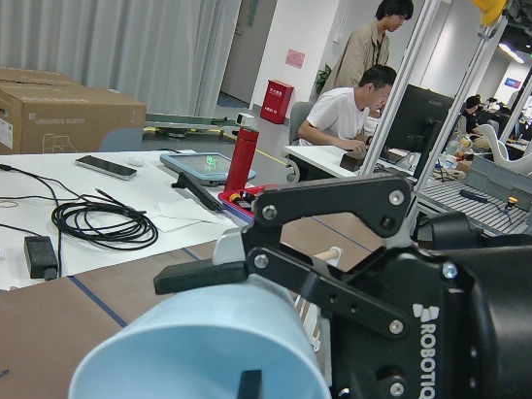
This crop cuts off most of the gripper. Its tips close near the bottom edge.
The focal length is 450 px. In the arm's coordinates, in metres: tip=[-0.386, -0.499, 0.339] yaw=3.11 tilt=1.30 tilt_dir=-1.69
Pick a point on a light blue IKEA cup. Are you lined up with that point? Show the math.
Light blue IKEA cup: pixel (164, 376)
Where the gripper would land if lowered vertically: (315, 396)
Gap right in the image ≈ -0.055 m
Gap up in the image ≈ 0.019 m
Image right, in the arm's axes = (cos(yaw), sin(yaw)) = (cos(3.11), sin(3.11)) = (-1.000, 0.032)
Image up, in the arm's axes = (-sin(yaw), cos(yaw)) = (-0.032, -1.000)
Move = gap right × image right + gap up × image up = -0.055 × (-1.000, 0.032) + 0.019 × (-0.032, -1.000) = (0.054, -0.021) m
Target = tip + move = (-0.386, -0.499) + (0.054, -0.021) = (-0.332, -0.520) m
Distance to move = √(0.054² + (-0.021)²) = 0.058 m
Lined up (within 0.02 m)? 0.058 ≥ 0.02, so no
